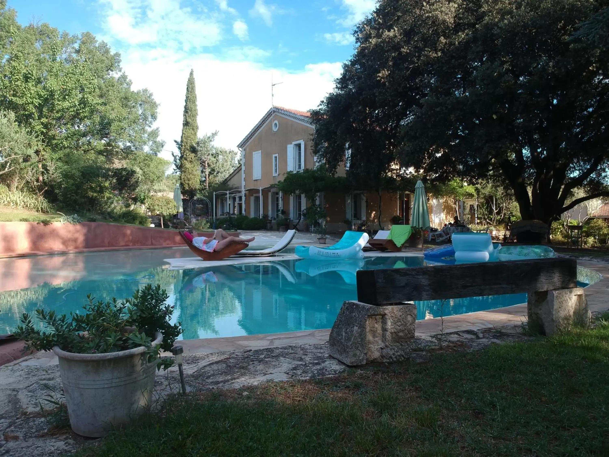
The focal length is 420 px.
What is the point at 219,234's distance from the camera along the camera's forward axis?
12.6 m

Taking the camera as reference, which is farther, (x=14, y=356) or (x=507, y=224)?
(x=507, y=224)

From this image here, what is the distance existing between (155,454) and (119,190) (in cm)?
2228

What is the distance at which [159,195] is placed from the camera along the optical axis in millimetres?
33156

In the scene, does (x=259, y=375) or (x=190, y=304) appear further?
(x=190, y=304)

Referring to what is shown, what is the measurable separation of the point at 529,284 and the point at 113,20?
1304 cm

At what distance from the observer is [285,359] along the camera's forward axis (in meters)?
3.53

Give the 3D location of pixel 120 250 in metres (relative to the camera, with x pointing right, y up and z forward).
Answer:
(-6.91, -0.84, 15.95)

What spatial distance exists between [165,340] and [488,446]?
1.80m

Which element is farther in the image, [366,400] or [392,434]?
[366,400]

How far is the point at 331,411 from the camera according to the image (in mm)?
2369

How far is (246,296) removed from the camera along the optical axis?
8.06 m

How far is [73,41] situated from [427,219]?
75.5 ft

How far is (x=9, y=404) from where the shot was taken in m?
2.69

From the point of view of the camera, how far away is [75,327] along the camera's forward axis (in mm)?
2289

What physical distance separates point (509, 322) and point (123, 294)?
654cm

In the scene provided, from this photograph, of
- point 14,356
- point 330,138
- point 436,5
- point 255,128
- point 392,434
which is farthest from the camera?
point 255,128

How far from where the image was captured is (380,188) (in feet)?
68.5

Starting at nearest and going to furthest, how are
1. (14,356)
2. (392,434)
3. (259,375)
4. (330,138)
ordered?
(392,434)
(259,375)
(14,356)
(330,138)

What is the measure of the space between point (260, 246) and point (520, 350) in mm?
13645

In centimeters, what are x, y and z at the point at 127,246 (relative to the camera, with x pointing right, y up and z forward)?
(-693, -71, 1662)

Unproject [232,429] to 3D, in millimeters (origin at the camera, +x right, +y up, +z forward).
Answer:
(-366, -1021, 2162)

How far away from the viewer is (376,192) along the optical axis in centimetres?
2312
